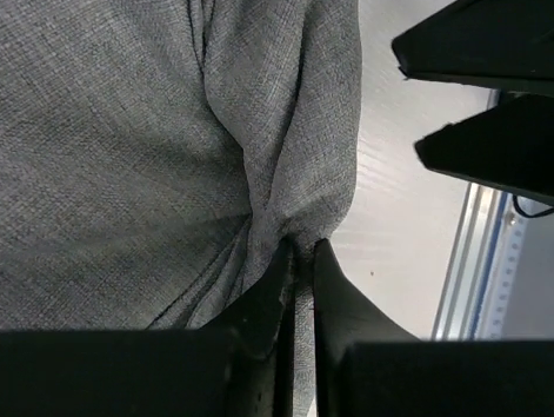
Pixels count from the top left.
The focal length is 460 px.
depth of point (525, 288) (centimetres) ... 41.0
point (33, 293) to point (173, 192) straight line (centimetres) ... 4.5
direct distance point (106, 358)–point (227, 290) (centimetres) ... 12.8
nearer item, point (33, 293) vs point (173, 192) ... point (33, 293)
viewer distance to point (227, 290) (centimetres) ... 16.2
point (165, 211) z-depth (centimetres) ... 14.1
